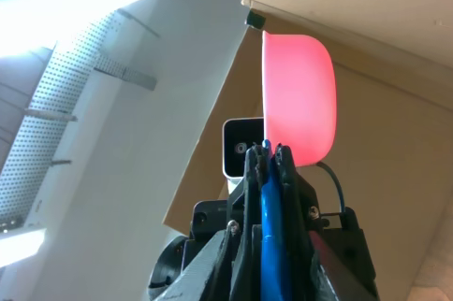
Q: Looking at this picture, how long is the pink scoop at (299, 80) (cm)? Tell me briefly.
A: Roughly 6.2 cm.
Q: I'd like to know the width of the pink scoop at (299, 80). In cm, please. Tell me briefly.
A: Approximately 3.3 cm.
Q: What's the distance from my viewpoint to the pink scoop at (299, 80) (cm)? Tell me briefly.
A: The pink scoop at (299, 80) sits about 13.4 cm away.
